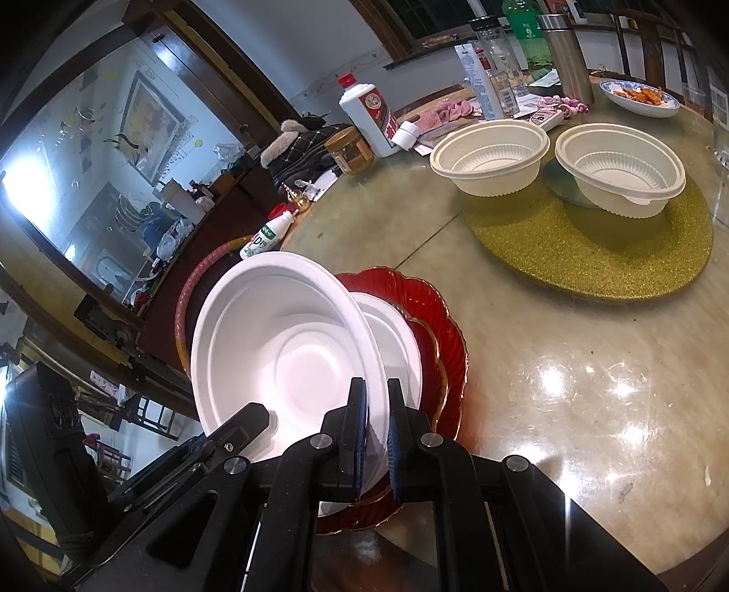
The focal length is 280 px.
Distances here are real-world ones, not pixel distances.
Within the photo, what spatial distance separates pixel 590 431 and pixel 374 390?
17.1 cm

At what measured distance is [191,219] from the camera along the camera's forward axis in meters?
1.070

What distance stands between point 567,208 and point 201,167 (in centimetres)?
156.4

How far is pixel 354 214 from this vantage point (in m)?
0.461

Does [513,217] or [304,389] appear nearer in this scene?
[304,389]

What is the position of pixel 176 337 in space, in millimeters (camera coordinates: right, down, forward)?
(-793, 96, 933)

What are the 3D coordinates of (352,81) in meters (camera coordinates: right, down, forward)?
(-0.035, -0.424, 0.381)

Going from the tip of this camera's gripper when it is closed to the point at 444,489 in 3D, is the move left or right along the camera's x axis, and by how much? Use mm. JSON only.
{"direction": "right", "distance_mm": 17}

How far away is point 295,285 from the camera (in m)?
0.139

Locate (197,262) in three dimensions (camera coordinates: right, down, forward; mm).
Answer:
(-772, -225, 1051)

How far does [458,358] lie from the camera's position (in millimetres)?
148

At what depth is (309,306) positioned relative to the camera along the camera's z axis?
0.151m

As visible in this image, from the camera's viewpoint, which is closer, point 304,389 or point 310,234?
point 304,389

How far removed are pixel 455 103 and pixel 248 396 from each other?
607 millimetres

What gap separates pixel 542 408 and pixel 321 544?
22.5 cm

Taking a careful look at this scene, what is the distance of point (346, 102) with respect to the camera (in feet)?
1.324

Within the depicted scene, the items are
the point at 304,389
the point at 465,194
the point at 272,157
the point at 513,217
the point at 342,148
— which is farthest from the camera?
the point at 272,157

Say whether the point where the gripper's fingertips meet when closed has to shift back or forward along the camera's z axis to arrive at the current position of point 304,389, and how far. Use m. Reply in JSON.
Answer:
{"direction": "forward", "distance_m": 0.034}

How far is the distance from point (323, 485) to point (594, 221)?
0.295m

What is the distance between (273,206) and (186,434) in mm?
1818

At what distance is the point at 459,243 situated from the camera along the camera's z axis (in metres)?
0.304

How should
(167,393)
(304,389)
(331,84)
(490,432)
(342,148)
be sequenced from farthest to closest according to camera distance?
1. (331,84)
2. (167,393)
3. (342,148)
4. (490,432)
5. (304,389)

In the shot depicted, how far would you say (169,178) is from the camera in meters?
1.000

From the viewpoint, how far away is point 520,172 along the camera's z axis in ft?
0.746

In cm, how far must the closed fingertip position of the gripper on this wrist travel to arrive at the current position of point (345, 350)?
3.1

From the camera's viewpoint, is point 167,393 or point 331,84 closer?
point 167,393

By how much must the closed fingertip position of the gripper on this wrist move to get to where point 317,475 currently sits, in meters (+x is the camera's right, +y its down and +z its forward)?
(-0.016, 0.009, -0.060)
